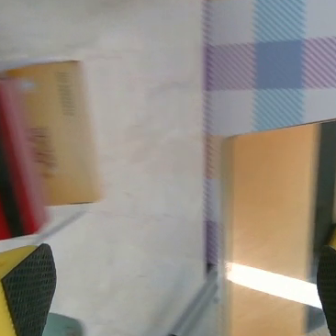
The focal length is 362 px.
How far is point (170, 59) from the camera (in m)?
0.507
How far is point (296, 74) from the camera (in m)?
0.656
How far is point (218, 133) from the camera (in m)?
0.716
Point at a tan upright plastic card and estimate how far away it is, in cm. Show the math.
Position in the image: (61, 138)
Edge pixels: (36, 65), (58, 203)
Apparent size = sqrt((58 - 36)^2 + (203 - 65)^2) = 140 px
Actual size: about 8.3 cm
Distance = focal length * actual size / apparent size = 362 * 8.3 / 140 = 21.5 cm
